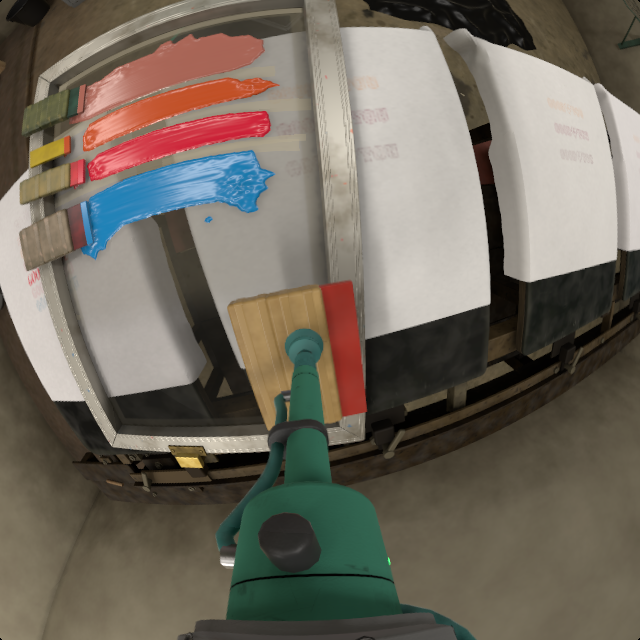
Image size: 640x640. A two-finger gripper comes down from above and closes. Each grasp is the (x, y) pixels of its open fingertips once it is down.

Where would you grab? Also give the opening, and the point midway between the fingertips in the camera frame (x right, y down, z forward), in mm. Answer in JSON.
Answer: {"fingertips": [[58, 206], [67, 263]], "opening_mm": 80, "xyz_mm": [-340, -112, 231]}

